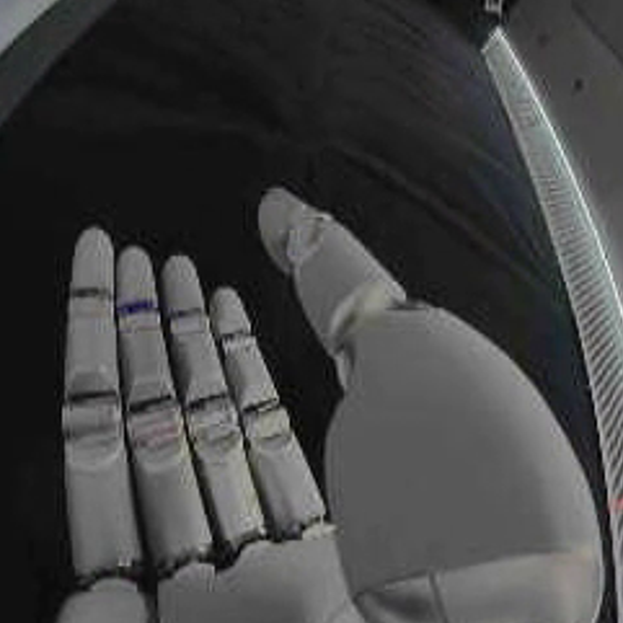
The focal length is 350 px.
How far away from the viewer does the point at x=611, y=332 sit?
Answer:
Approximately 119.0 centimetres.
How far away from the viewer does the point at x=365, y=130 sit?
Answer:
Approximately 112.4 centimetres.
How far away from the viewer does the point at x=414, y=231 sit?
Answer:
Approximately 104.8 centimetres.
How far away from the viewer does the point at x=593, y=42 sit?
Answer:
Approximately 143.2 centimetres.
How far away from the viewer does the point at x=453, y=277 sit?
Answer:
Approximately 105.5 centimetres.
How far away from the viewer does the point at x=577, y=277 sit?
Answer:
Approximately 143.5 centimetres.
